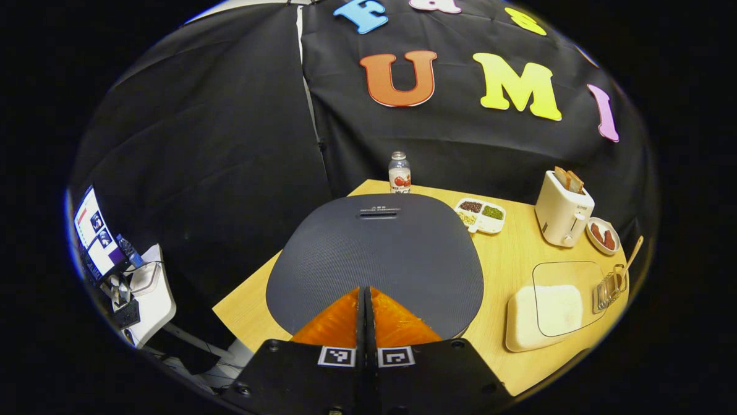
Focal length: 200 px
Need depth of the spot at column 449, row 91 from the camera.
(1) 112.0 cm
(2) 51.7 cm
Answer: (2)
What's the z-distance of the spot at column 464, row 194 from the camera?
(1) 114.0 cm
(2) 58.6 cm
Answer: (2)
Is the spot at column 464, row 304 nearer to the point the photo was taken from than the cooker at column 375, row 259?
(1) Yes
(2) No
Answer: (1)
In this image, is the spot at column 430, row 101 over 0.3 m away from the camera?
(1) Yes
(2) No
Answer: (1)
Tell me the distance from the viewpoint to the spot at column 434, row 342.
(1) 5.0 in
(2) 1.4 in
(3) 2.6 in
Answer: (3)
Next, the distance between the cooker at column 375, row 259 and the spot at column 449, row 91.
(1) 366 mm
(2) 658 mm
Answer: (2)
